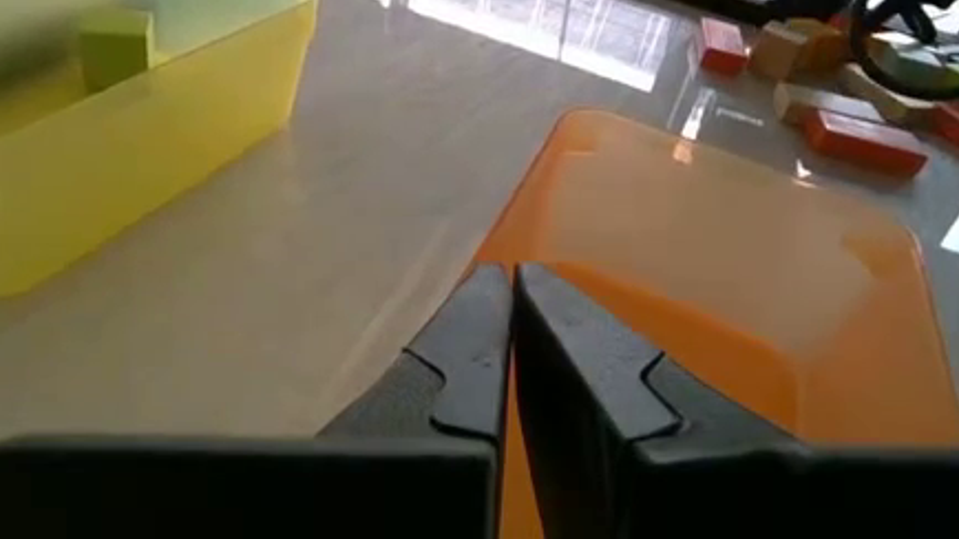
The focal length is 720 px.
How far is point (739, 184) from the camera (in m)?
0.264
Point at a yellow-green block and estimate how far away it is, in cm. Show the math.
Pixel: (113, 29)
Opposite edges: (81, 51), (153, 43)
Size in pixels = sqrt((153 - 81)**2 + (51 - 43)**2) = 72 px
True size ~ 2.8 cm
Distance from the camera = focal length * true size / size in pixels = 720 * 2.8 / 72 = 28.0 cm
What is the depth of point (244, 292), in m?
0.260
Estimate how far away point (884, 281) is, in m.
0.241
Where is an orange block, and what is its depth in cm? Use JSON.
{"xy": [873, 144], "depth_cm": 41.4}
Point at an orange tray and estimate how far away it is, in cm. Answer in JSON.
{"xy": [745, 263], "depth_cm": 27.4}
